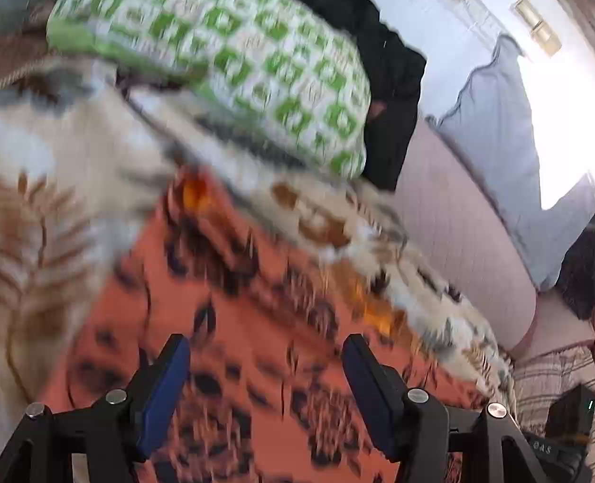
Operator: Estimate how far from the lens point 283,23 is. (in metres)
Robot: 0.294 m
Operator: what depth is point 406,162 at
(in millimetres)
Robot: 494 mm
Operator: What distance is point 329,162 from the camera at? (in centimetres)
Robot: 37.4 cm
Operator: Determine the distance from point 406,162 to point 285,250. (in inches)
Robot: 13.3 in
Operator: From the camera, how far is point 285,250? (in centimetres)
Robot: 28.3 cm
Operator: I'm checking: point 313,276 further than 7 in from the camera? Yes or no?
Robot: yes
